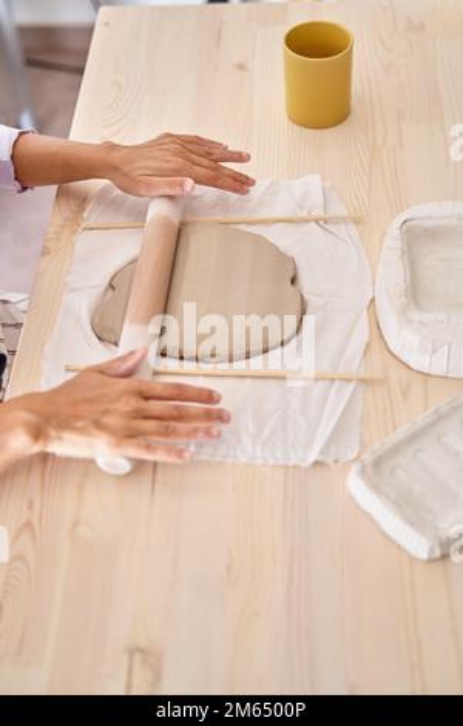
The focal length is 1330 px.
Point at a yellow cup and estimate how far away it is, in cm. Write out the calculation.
Pixel: (318, 73)
Endpoints: (317, 127), (318, 20)
Apparent size = √((318 − 317)² + (127 − 20)²) = 107 px
True size ≈ 12.1 cm
Depth = focal length × true size ÷ apparent size = 1330 × 12.1 ÷ 107 = 150.4 cm
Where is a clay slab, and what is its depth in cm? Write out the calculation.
Pixel: (216, 292)
Endpoints: (98, 306), (295, 283)
Apparent size = √((295 − 98)² + (306 − 283)²) = 198 px
True size ≈ 20.6 cm
Depth = focal length × true size ÷ apparent size = 1330 × 20.6 ÷ 198 = 138.4 cm
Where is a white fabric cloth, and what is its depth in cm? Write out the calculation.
Pixel: (247, 399)
Endpoints: (77, 235), (361, 393)
Apparent size = √((361 − 77)² + (393 − 235)²) = 325 px
True size ≈ 33.1 cm
Depth = focal length × true size ÷ apparent size = 1330 × 33.1 ÷ 325 = 135.5 cm
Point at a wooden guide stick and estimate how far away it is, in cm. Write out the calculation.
Pixel: (250, 374)
Endpoints: (65, 368), (380, 380)
Apparent size = √((380 − 65)² + (380 − 368)²) = 315 px
True size ≈ 31.0 cm
Depth = focal length × true size ÷ apparent size = 1330 × 31.0 ÷ 315 = 130.9 cm
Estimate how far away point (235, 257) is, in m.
1.40
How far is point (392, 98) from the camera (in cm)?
157.4
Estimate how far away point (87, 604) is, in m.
1.18
